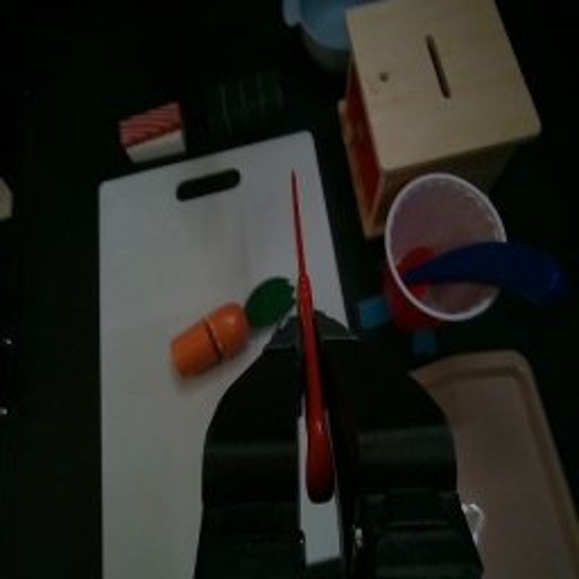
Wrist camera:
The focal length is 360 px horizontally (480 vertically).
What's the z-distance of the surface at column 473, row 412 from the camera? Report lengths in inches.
Looks like 14.2 in.

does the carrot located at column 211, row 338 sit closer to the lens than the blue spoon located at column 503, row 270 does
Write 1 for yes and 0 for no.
0

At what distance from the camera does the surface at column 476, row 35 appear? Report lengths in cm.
It's about 35.0 cm away.

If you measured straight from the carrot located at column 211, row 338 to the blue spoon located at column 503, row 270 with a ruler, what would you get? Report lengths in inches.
Close to 10.1 in.

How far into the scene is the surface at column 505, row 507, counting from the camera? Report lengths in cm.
The camera is 33.6 cm from the surface at column 505, row 507.

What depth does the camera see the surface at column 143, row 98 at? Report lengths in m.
The depth is 0.482 m.

